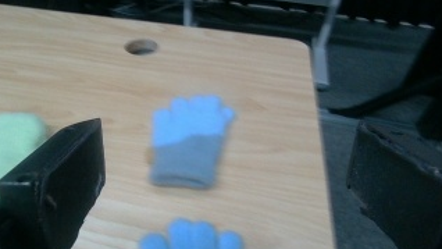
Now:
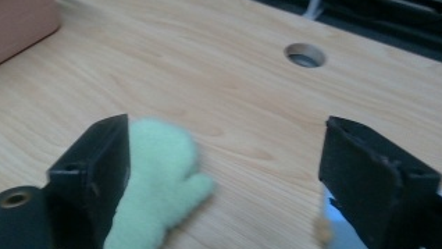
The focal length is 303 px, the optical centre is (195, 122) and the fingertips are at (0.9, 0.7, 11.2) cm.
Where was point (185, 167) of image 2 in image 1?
[33, 139]
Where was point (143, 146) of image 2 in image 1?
out of view
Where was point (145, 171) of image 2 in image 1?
out of view
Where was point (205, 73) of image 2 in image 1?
[56, 75]
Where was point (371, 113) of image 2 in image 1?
[191, 75]
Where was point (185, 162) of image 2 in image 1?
[33, 135]
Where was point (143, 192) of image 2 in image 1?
out of view
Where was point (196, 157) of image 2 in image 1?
[44, 130]
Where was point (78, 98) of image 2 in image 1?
out of view
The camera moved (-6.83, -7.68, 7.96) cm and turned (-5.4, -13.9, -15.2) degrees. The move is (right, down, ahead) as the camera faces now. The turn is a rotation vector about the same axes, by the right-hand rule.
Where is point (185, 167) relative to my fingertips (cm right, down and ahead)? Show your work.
Match in image 1: (33, 139)
Lens distortion: small
Without the rotation = (33, 139) rotated by (5.4, 13.9, 15.2) degrees = (122, 80)
Parallax in y = 80 - 167 = -87 px
Pixels from centre = 80 - 122 = -42 px
Depth = (focal length * move down - pixels from centre * move ahead) / parallax = (303 * (-7.68) - (-42) * 7.96) / (-87) = (-2327.04 - (-334.32)) / (-87) = -1992.72 / (-87) = 22.9 cm
Right of the camera = (x - centre x) * depth / focal length = (185 - 195) * 22.9 / 303 = -0.8 cm
Down from the camera = (y - centre y) * depth / focal length = (167 - 122) * 22.9 / 303 = 3.4 cm
Offset = (right, down, depth) - fingertips = (-0.8, 3.4, 22.9) - (0.9, 0.7, 11.2) = (-1.7, 2.7, 11.7) cm
Would closing now pinch that exact spot? no
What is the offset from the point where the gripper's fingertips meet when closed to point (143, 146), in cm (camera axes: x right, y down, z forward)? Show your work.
Match in image 1: out of view, so can't triangulate
Depth: about 24.0 cm
Right of the camera = (x - centre x) * depth / focal length = (143 - 195) * 24.0 / 303 = -4.1 cm
Down from the camera = (y - centre y) * depth / focal length = (146 - 122) * 24.0 / 303 = 1.9 cm
Offset = (right, down, depth) - fingertips = (-4.1, 1.9, 24.0) - (0.9, 0.7, 11.2) = (-5.0, 1.2, 12.8) cm
Would closing now pinch that exact spot? no
